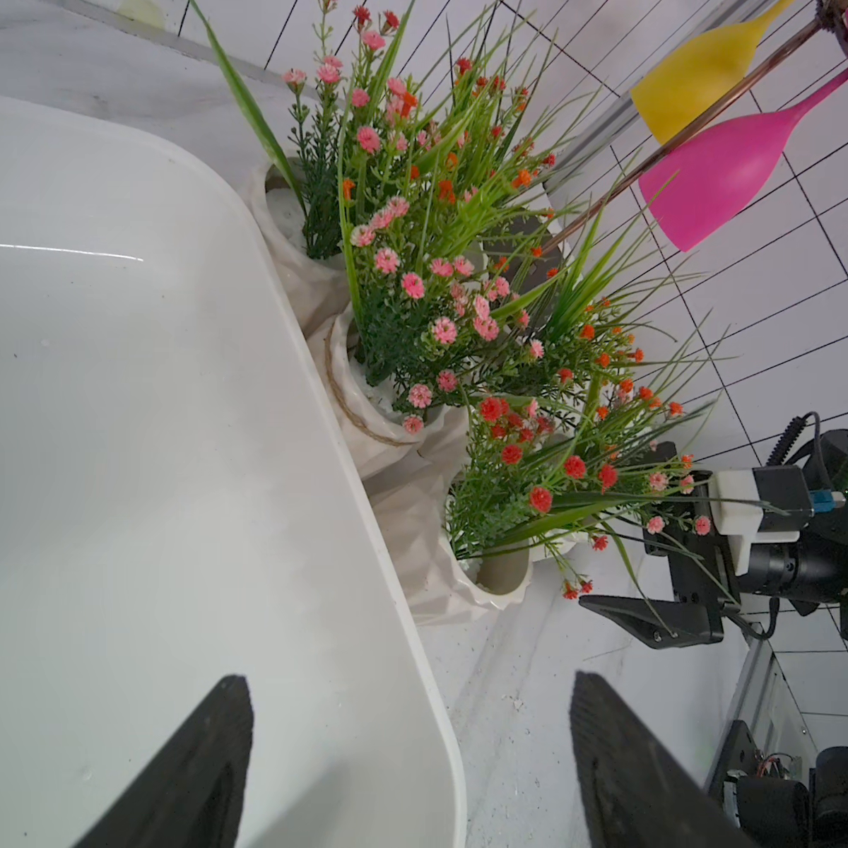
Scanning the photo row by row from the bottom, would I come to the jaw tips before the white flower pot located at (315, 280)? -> yes
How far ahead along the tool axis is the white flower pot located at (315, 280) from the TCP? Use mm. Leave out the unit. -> 205
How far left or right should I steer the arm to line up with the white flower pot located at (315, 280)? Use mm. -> 46 to the left
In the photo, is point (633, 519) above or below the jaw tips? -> above
